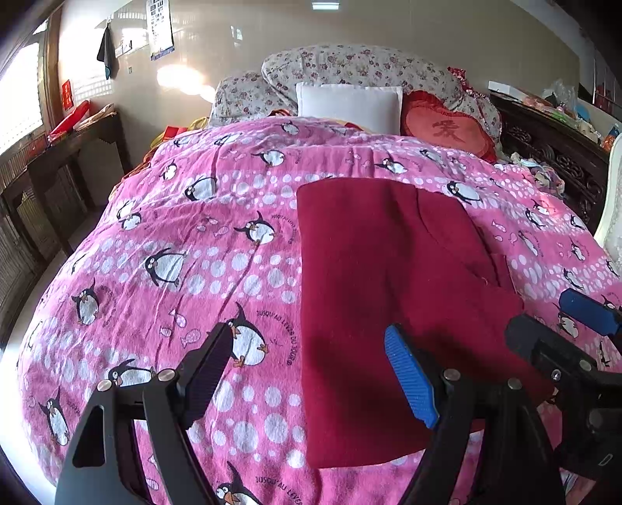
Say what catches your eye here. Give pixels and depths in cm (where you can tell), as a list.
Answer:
- pink penguin quilt (175, 241): 25.3 cm
- white pillow (350, 105): 69.6 cm
- carved cabinet (552, 143)
- dark wooden bench (66, 155)
- red heart cushion (447, 132): 67.7 cm
- floral headboard (350, 66): 70.9 cm

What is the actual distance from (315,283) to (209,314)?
106mm

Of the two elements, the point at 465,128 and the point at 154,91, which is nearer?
the point at 465,128

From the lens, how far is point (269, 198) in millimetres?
307

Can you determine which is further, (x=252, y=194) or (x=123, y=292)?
(x=252, y=194)

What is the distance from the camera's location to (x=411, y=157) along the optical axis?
348mm

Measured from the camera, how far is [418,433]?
0.098 metres

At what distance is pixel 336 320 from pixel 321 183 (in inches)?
6.24

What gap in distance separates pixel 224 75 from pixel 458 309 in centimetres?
145.4

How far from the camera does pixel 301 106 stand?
0.759 meters

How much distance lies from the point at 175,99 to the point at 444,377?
1.664 meters

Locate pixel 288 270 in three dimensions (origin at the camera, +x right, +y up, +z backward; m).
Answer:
(-0.021, -0.009, -0.238)

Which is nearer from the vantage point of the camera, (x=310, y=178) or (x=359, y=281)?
(x=359, y=281)

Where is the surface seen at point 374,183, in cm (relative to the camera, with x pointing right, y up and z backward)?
(6.6, 7.9, -22.7)

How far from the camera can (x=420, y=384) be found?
7.0 cm

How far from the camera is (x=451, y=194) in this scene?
0.901ft

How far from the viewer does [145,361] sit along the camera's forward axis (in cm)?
15.8

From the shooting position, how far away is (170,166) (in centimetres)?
34.7
